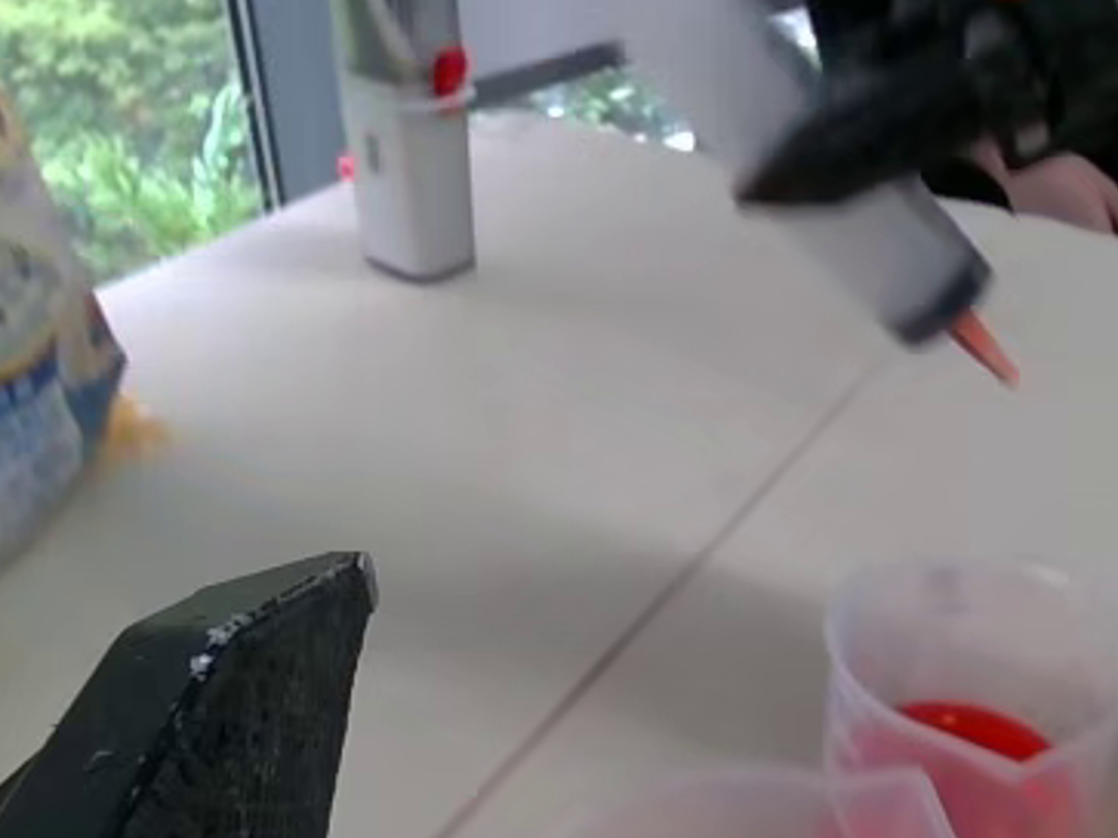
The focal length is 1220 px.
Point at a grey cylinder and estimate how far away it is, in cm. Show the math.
Position in the image: (398, 69)
Opposite edges: (344, 82), (469, 69)
Span in the image = sqrt((469 - 344)^2 + (82 - 69)^2) = 126 px
Actual span: about 6.1 cm
Distance = focal length * actual span / span in the image = 1220 * 6.1 / 126 = 59.1 cm
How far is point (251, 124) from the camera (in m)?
1.029
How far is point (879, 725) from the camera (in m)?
0.282
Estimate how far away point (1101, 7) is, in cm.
27.9
